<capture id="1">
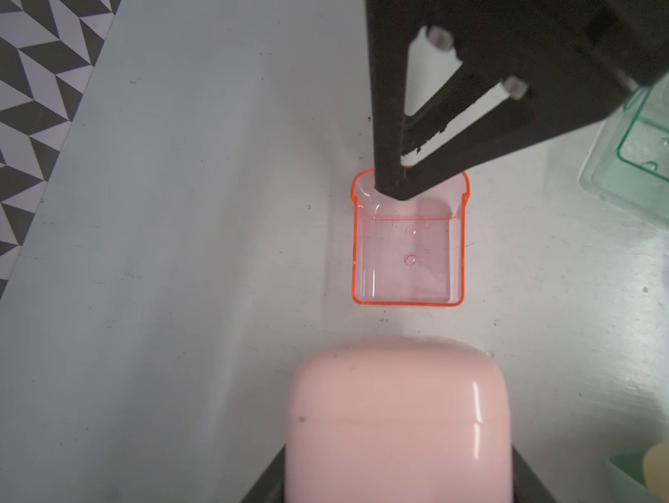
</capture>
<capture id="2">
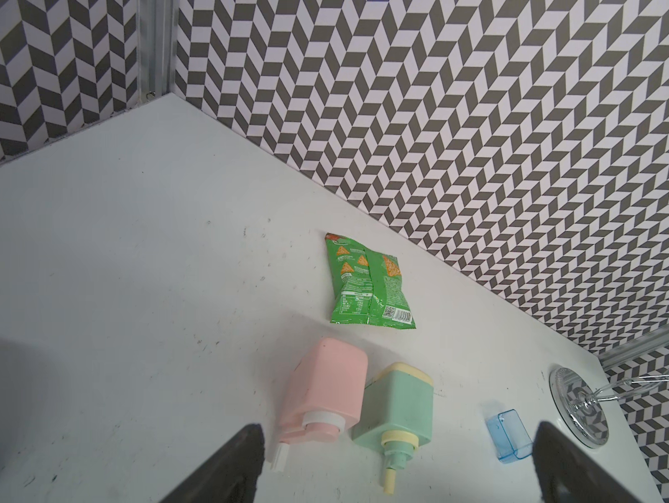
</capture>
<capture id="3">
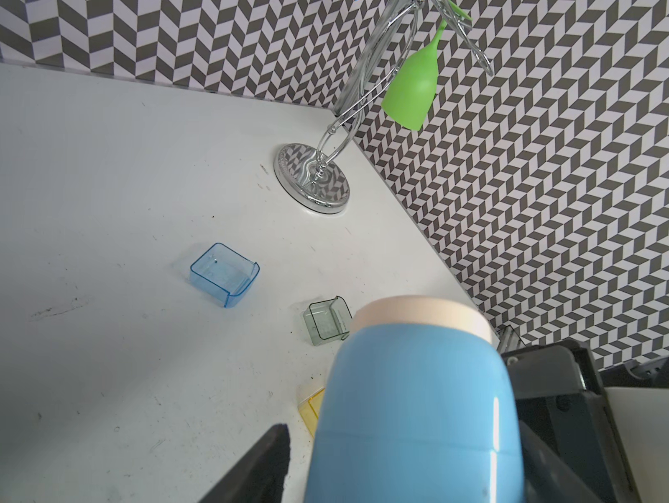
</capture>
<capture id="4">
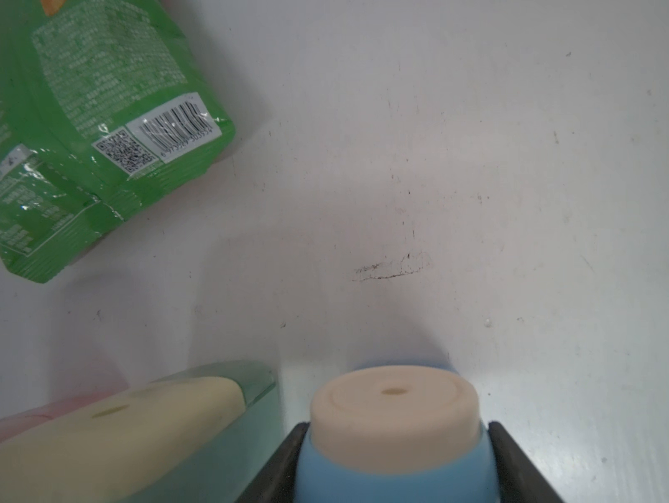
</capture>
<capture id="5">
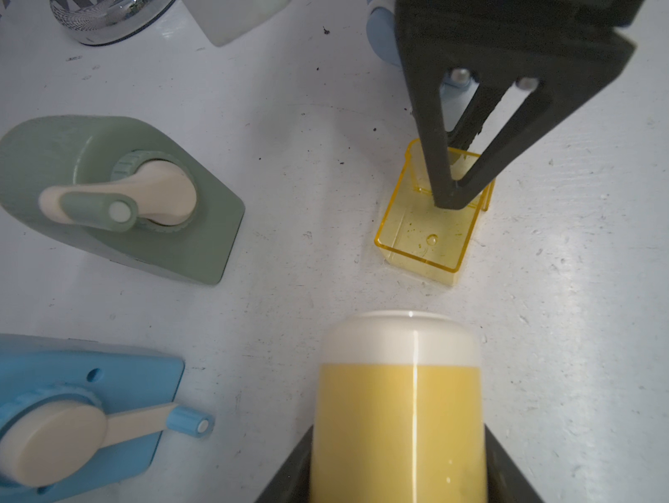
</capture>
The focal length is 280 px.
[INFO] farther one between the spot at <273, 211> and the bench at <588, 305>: the spot at <273, 211>
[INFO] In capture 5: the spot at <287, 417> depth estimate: 15.2 centimetres
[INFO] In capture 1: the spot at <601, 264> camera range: 12.3 centimetres
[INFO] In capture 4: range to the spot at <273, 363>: 15.5 centimetres
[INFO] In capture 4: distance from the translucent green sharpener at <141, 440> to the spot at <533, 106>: 19.9 centimetres
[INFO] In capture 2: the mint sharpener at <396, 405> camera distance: 25.6 centimetres
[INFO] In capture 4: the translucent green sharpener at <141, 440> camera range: 8.7 centimetres
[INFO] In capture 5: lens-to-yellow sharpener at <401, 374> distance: 6.5 centimetres
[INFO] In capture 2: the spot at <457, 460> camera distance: 33.4 centimetres
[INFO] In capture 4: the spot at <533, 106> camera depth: 13.1 centimetres
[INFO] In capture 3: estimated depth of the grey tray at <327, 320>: 42.3 centimetres
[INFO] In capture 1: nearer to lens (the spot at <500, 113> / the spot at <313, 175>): the spot at <500, 113>
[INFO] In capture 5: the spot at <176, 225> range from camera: 15.5 centimetres
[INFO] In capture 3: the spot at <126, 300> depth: 32.4 centimetres
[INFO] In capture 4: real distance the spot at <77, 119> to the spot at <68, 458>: 12.2 centimetres
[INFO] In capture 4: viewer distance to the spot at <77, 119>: 14.1 centimetres
